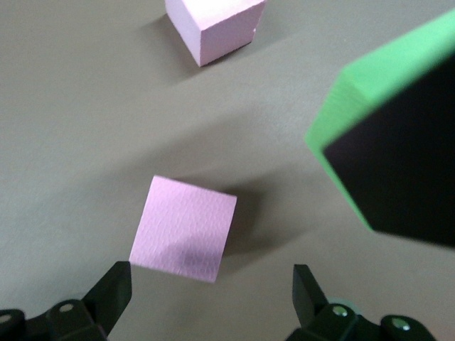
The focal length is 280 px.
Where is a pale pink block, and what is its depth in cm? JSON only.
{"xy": [187, 218], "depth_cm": 18.3}
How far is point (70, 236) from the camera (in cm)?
23.4
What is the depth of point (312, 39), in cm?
27.1
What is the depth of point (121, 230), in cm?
23.8
